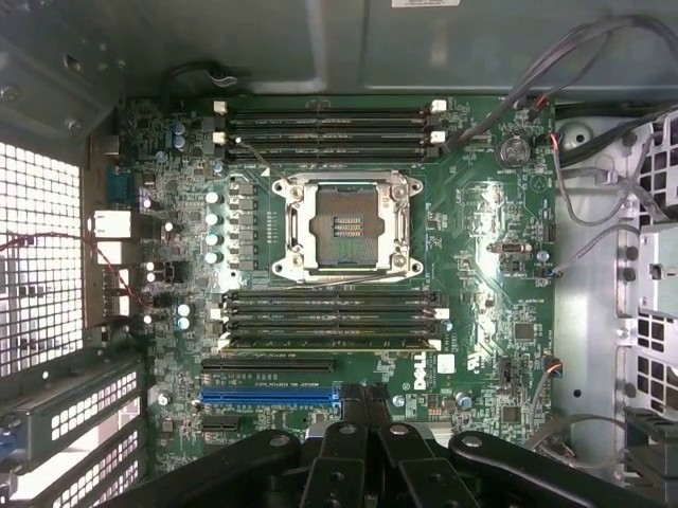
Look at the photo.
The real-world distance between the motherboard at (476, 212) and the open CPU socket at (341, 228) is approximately 9.4 cm.
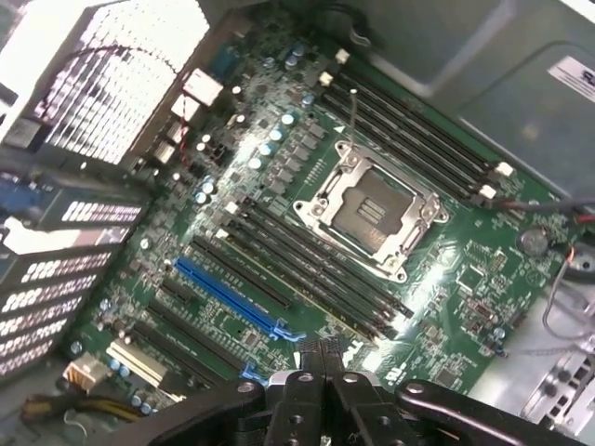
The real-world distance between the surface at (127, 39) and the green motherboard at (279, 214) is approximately 15.0 cm.
